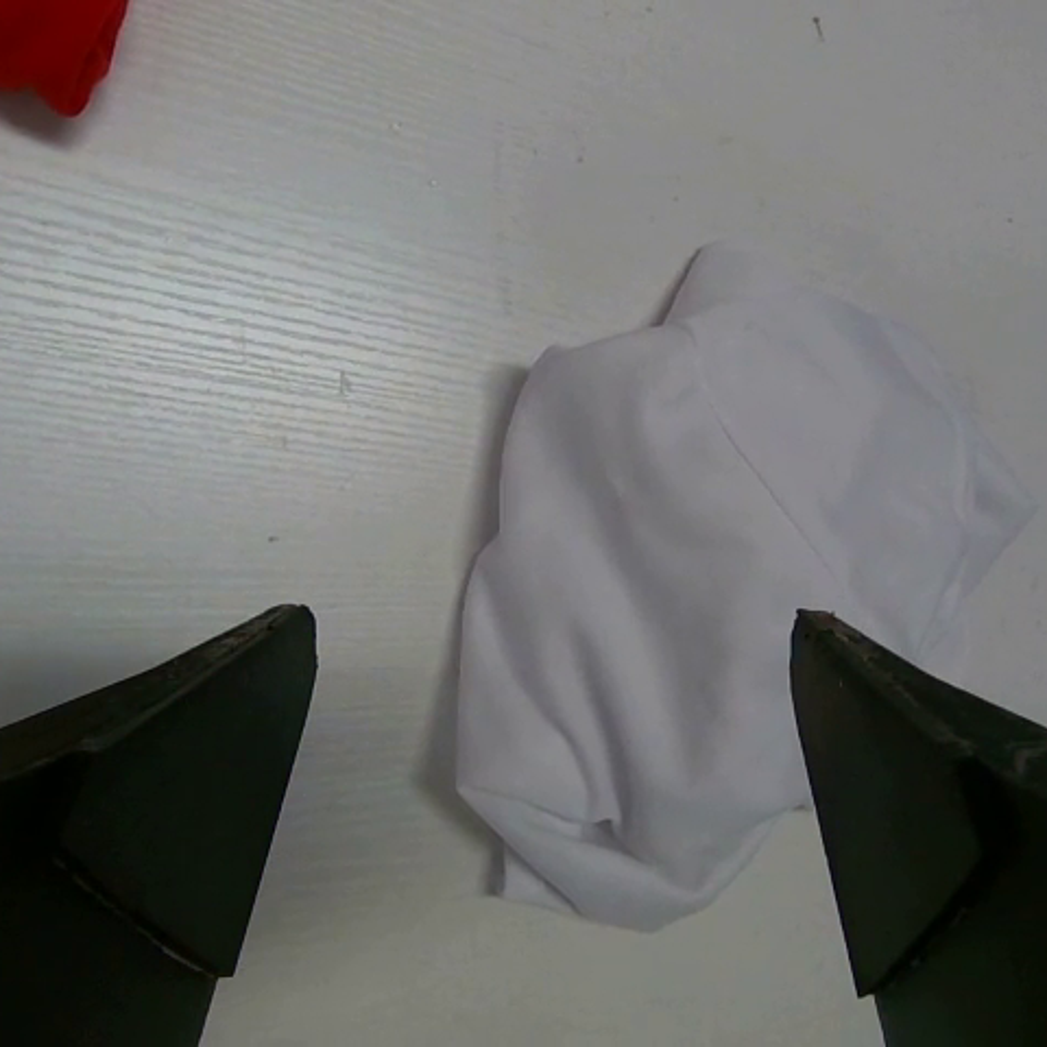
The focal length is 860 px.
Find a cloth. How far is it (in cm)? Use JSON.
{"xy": [742, 463], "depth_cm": 26.5}
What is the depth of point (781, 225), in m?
0.35
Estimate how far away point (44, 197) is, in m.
0.22
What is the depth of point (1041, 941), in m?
0.07
